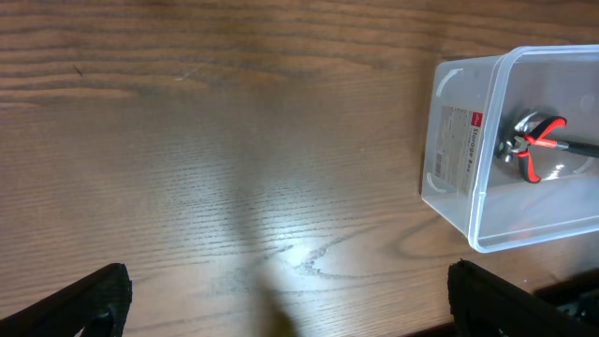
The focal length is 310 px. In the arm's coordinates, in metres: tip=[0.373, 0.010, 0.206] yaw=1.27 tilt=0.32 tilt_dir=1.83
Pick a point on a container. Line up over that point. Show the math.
Container: at (510, 213)
Spot straight below the gripper: (240, 142)
Error right in the image ≈ 0.369 m
Error up in the image ≈ -0.115 m
Image right, in the arm's axes = (cos(yaw), sin(yaw)) = (cos(1.27), sin(1.27)) = (0.296, 0.955)
Image up, in the arm's axes = (-sin(yaw), cos(yaw)) = (-0.955, 0.296)
Move = error right × image right + error up × image up = 0.369 × (0.296, 0.955) + (-0.115) × (-0.955, 0.296) = (0.219, 0.318) m
New position = tip + move = (0.373, 0.010) + (0.219, 0.318) = (0.592, 0.328) m
Distance to move = √(0.219² + 0.318²) = 0.386 m
Lined up already (within 0.02 m)? 0.386 ≥ 0.02, so no
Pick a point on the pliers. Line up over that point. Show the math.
Pliers: at (533, 139)
Spot straight below the gripper: (240, 142)
Error right in the image ≈ 0.348 m
Error up in the image ≈ -0.003 m
Image right, in the arm's axes = (cos(yaw), sin(yaw)) = (cos(1.27), sin(1.27)) = (0.296, 0.955)
Image up, in the arm's axes = (-sin(yaw), cos(yaw)) = (-0.955, 0.296)
Move = error right × image right + error up × image up = 0.348 × (0.296, 0.955) + (-0.003) × (-0.955, 0.296) = (0.106, 0.331) m
New position = tip + move = (0.373, 0.010) + (0.106, 0.331) = (0.479, 0.341) m
Distance to move = √(0.106² + 0.331²) = 0.348 m
Lined up already (within 0.02 m)? 0.348 ≥ 0.02, so no
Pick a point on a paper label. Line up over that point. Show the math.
Paper label: at (459, 137)
Spot straight below the gripper: (240, 142)
Error right in the image ≈ 0.201 m
Error up in the image ≈ 0.010 m
Image right, in the arm's axes = (cos(yaw), sin(yaw)) = (cos(1.27), sin(1.27)) = (0.296, 0.955)
Image up, in the arm's axes = (-sin(yaw), cos(yaw)) = (-0.955, 0.296)
Move = error right × image right + error up × image up = 0.201 × (0.296, 0.955) + 0.010 × (-0.955, 0.296) = (0.050, 0.195) m
New position = tip + move = (0.373, 0.010) + (0.050, 0.195) = (0.423, 0.205) m
Distance to move = √(0.050² + 0.195²) = 0.201 m
Lined up already (within 0.02 m)? 0.201 ≥ 0.02, so no
